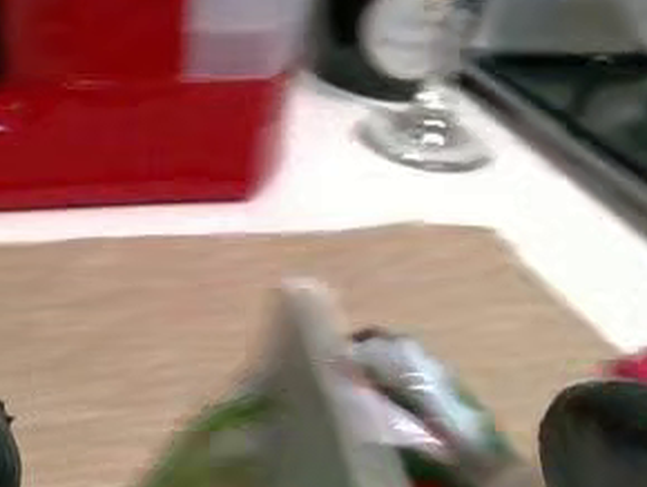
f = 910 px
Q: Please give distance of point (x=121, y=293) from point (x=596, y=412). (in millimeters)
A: 226 millimeters
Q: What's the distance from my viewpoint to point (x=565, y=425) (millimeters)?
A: 100 millimeters
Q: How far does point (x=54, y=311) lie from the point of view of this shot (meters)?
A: 0.282 meters
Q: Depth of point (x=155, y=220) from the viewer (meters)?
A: 0.351 meters
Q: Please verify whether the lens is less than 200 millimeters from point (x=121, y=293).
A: no
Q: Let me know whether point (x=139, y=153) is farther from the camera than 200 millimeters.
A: yes
